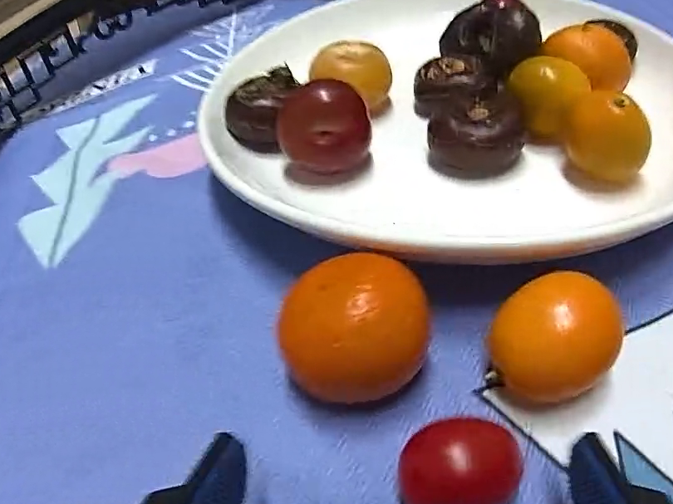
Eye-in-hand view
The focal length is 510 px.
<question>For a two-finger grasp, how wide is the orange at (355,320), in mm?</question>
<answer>43 mm</answer>
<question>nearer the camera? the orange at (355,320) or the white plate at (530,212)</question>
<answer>the orange</answer>
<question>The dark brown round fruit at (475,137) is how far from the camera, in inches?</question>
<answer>7.5 in</answer>
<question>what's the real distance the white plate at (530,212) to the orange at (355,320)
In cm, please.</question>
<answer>9.2 cm</answer>
